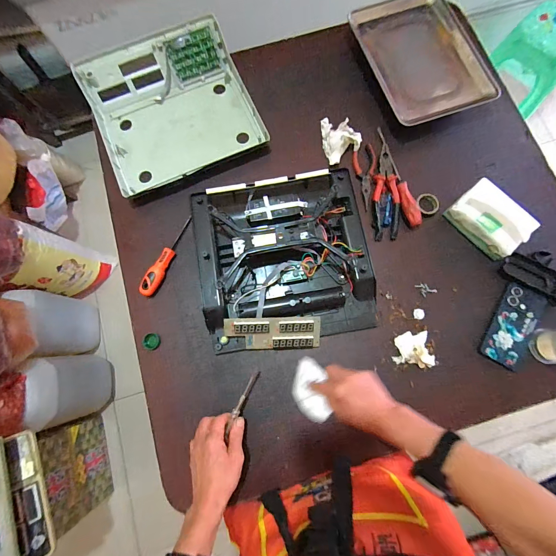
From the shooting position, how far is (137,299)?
24.48 inches

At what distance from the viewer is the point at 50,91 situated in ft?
4.716

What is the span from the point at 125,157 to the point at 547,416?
1755mm

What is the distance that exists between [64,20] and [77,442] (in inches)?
55.37

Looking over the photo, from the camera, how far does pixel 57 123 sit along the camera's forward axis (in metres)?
1.545

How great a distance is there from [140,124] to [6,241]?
583mm

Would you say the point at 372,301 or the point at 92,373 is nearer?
the point at 372,301

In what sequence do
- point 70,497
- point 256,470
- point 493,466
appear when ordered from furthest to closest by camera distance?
1. point 70,497
2. point 256,470
3. point 493,466

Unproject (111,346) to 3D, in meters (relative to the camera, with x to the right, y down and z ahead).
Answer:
(-0.773, 0.318, 1.408)

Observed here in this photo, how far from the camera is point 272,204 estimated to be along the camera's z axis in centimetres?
59.0

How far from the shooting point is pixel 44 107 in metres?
1.493

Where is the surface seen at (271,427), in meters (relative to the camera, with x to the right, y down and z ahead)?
(-0.012, 0.281, 0.571)

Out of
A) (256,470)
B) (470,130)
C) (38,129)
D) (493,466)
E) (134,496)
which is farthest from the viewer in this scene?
(38,129)

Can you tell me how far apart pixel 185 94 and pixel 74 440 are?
1.205 m

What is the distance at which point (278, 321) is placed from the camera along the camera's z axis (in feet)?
1.875

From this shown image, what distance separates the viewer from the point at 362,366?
0.591m

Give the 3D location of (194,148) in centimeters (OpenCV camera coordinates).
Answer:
(-19.8, -30.8, 72.2)

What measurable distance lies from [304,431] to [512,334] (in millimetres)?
443

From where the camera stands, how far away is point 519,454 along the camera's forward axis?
3.846ft

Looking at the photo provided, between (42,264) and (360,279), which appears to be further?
(42,264)

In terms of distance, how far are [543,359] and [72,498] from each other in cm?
140.1

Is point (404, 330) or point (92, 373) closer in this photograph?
point (404, 330)

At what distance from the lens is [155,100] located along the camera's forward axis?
73.4 cm
